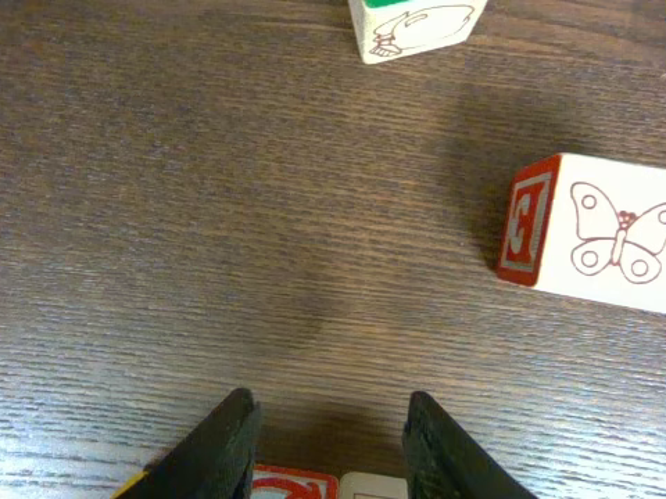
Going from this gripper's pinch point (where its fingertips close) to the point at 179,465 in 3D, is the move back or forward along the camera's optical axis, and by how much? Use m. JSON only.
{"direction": "back", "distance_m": 0.032}

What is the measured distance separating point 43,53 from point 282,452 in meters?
0.140

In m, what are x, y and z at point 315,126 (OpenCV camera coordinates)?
(-0.005, -0.036, 0.131)

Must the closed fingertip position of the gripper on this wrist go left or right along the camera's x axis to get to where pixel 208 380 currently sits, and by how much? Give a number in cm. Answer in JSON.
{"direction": "left", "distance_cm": 3.5}

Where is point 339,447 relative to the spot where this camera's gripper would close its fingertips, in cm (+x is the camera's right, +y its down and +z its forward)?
(0.3, 2.3, 3.6)

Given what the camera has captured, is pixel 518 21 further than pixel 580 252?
Yes

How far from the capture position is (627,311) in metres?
0.127

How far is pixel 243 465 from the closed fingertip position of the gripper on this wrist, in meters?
0.020

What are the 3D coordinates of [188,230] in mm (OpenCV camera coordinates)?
(-43, -6, 133)

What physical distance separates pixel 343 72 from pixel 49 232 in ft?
0.330

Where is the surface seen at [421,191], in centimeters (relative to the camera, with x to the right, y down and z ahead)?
(2.5, -1.7, 12.9)

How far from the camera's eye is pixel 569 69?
127 mm

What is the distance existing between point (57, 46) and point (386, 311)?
5.02 inches

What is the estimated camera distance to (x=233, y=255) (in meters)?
0.132

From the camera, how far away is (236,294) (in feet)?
0.433

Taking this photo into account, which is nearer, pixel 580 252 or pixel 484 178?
pixel 580 252

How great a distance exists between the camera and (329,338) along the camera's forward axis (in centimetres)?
13.1

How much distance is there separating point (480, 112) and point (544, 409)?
0.086 meters

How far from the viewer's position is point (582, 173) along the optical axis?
9.8cm

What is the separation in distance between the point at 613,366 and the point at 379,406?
0.067m

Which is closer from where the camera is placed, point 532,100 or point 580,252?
point 580,252

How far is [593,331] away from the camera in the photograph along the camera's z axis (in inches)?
5.00

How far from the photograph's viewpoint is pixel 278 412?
131 millimetres

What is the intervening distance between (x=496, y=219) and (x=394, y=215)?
0.029 meters

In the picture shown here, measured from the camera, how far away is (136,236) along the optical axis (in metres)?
0.134
